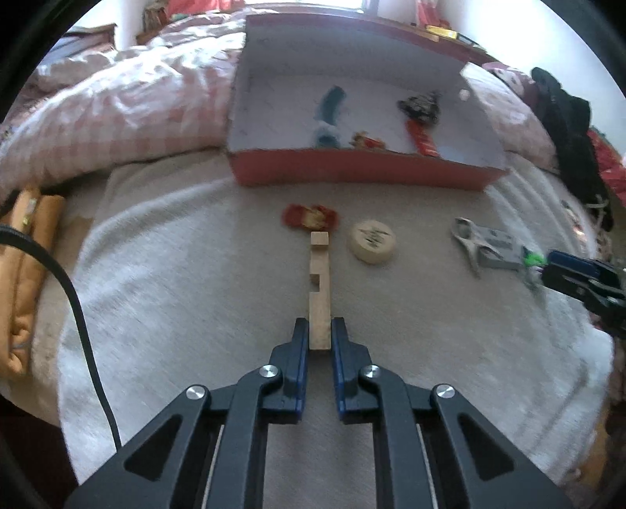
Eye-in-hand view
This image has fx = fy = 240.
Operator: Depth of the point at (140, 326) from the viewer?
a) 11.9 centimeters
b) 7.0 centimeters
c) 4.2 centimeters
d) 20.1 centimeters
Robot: a)
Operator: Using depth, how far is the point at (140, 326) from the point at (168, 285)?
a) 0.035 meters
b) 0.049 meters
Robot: a)
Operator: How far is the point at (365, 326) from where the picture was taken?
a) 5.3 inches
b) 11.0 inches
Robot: a)
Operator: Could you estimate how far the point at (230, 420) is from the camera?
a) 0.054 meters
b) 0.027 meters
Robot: a)
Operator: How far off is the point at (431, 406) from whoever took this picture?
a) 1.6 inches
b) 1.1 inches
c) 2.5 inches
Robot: c)
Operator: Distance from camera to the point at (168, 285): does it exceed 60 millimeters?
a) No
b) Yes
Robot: b)
